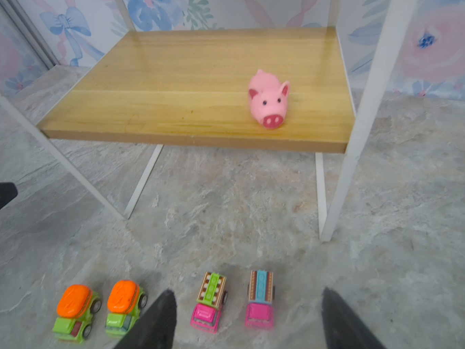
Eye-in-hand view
Ignore everything else; how wide is the pink pig? A rough figure will do. Use a full sentence. The real width of the pink pig is roughly 29 mm.
What does the pink pig measure lengthwise? A rough figure will do. Use a full sentence. At full length, the pink pig measures close to 43 mm.
